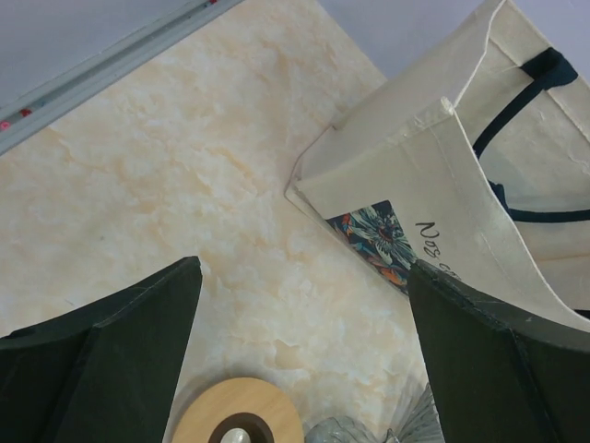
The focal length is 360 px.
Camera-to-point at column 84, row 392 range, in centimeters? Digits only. 7.2
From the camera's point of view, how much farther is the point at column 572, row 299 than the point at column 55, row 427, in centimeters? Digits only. 31.8
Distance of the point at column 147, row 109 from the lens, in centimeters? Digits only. 38.6
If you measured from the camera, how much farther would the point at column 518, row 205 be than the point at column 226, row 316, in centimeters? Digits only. 6.3
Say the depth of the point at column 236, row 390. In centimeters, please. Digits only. 32.7
